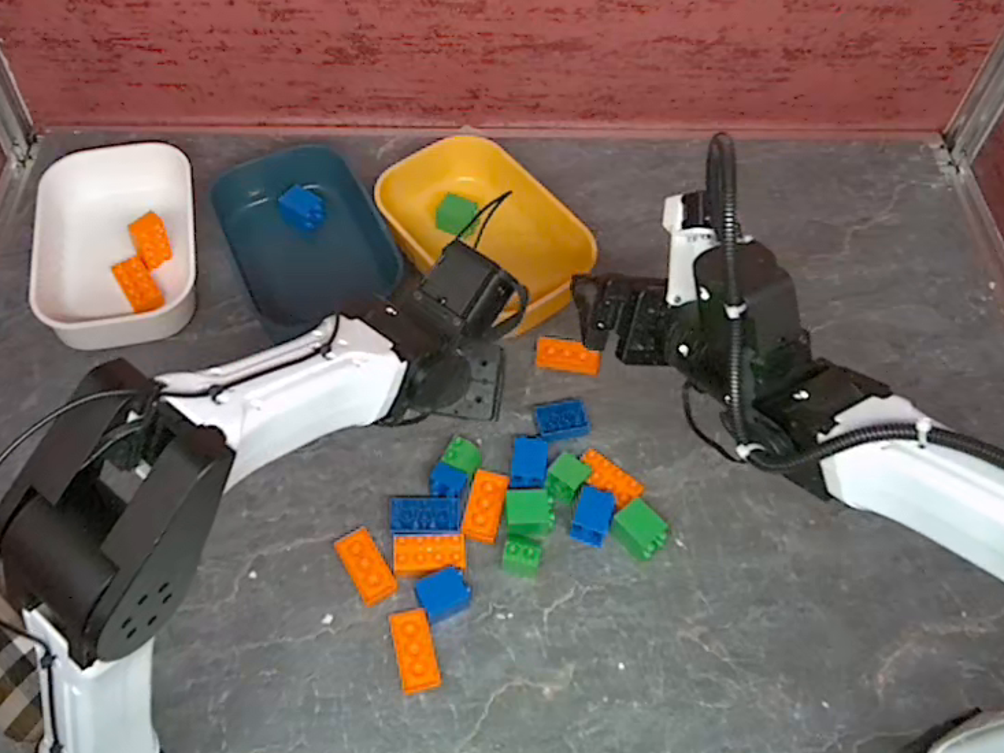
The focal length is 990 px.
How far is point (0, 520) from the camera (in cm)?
51.5
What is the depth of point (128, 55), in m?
1.185
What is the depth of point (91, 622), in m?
0.485
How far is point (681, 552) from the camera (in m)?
0.908
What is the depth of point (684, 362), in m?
0.760
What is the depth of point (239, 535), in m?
0.920
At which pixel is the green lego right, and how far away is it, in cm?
(638, 523), 89.9 cm
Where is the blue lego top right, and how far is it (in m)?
(555, 419), 0.975 m
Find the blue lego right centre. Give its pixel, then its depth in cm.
(589, 525), 89.6 cm
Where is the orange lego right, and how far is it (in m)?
(626, 489), 0.935 m
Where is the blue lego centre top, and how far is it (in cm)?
(528, 459), 94.8 cm
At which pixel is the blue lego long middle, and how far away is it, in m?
(408, 515), 0.918 m
